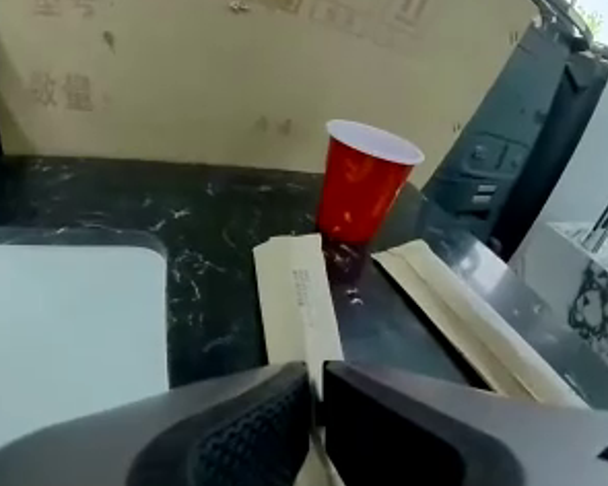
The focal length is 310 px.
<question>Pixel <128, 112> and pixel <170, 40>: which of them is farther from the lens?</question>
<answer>pixel <128, 112></answer>
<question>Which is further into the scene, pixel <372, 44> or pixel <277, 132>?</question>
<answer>pixel <277, 132></answer>
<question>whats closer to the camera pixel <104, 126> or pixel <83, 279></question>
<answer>pixel <83, 279></answer>
